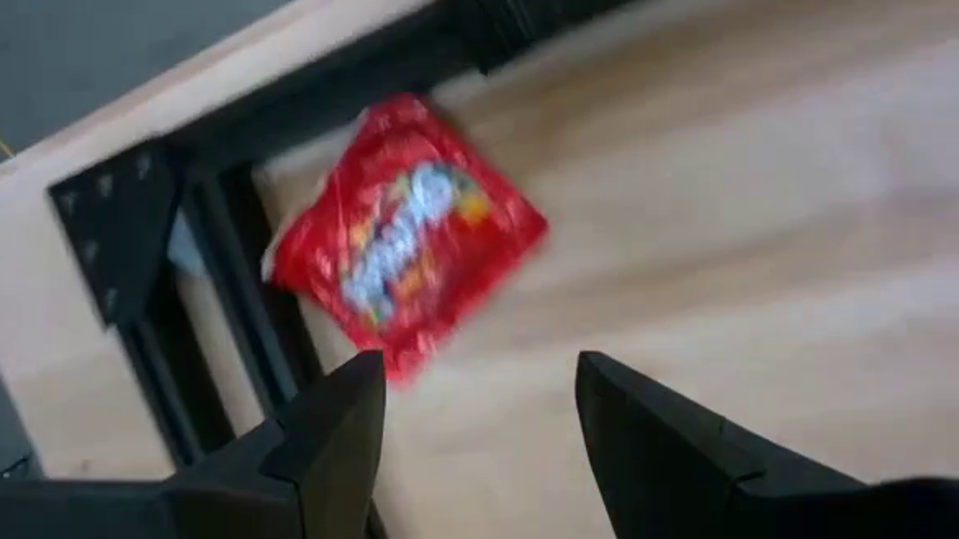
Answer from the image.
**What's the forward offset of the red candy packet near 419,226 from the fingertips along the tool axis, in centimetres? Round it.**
7

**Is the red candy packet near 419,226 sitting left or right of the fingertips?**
left

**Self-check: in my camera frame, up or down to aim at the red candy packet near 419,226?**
up

